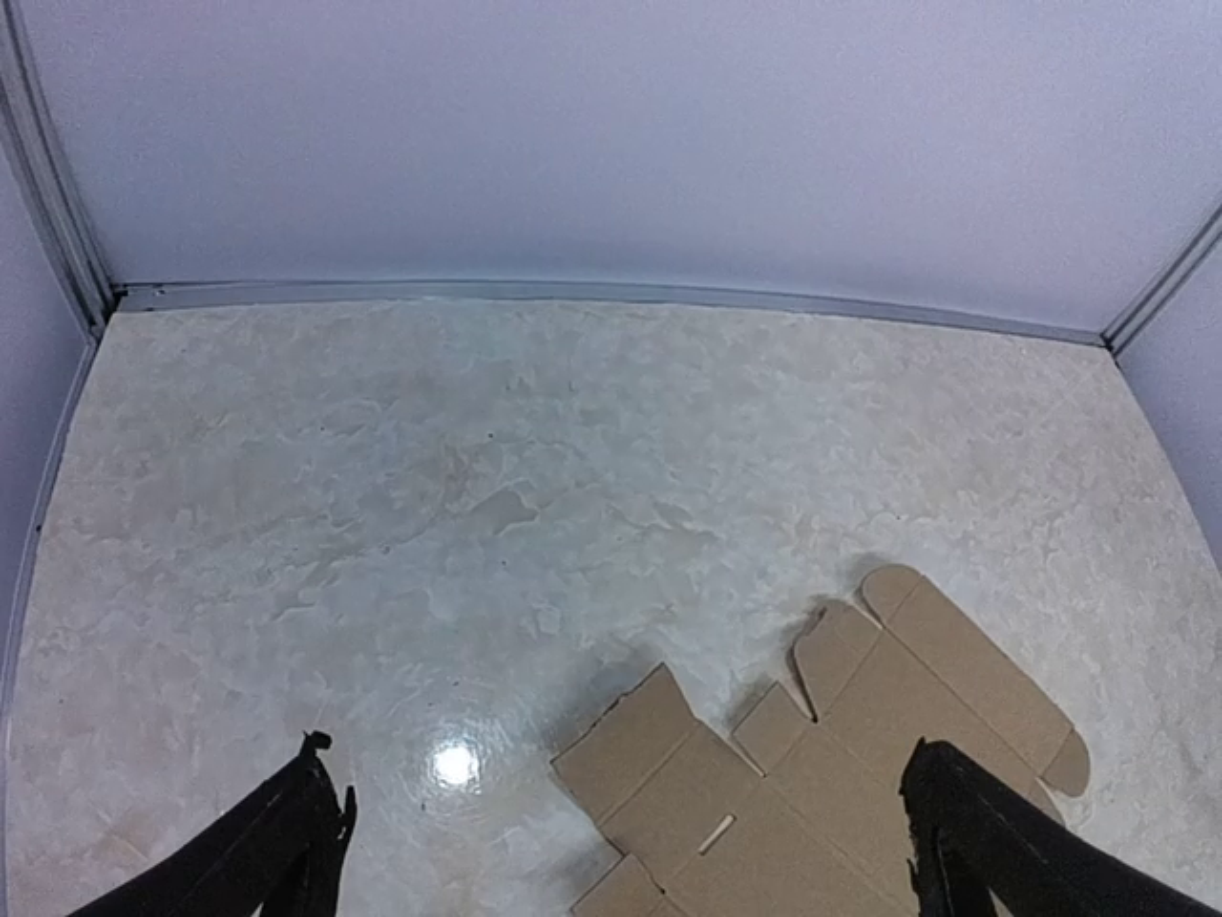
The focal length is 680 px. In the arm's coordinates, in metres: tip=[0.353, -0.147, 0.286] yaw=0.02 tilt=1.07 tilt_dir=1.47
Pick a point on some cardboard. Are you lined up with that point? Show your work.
Cardboard: pixel (795, 831)
Where the gripper would land if lowered vertically: (511, 846)
Offset right in the image: about 0.165 m
Offset up in the image: about 0.003 m
Image right, in the arm's axes = (cos(yaw), sin(yaw)) = (cos(0.02), sin(0.02)) = (1.000, 0.020)
Image up, in the arm's axes = (-sin(yaw), cos(yaw)) = (-0.020, 1.000)
Move = offset right * image right + offset up * image up = 0.165 * (1.000, 0.020) + 0.003 * (-0.020, 1.000) = (0.165, 0.006) m
Target = tip + move = (0.353, -0.147) + (0.165, 0.006) = (0.518, -0.141) m
Length of the move = sqrt(0.165^2 + 0.006^2) = 0.165 m
Lined up (within 0.02 m)? 0.165 >= 0.02, so no
